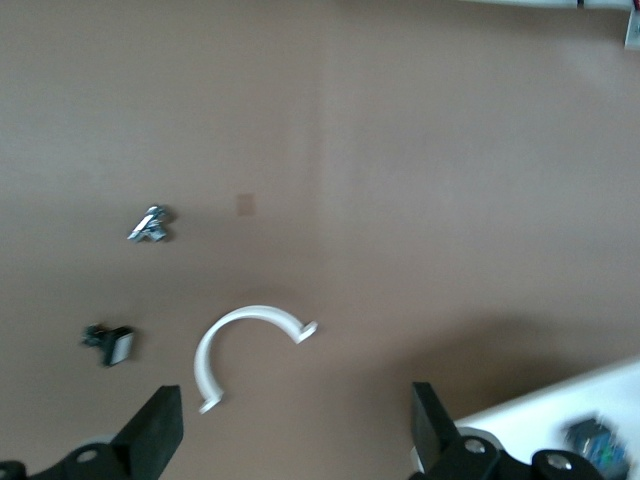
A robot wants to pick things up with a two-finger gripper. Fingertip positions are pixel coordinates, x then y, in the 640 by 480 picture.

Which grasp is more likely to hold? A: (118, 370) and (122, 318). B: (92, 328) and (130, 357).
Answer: A

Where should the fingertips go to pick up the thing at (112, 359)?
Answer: [[109, 316], [124, 372]]

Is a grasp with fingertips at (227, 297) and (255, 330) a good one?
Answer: Yes

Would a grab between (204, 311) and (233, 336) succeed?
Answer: Yes

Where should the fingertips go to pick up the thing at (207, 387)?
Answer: [[214, 313], [228, 331]]

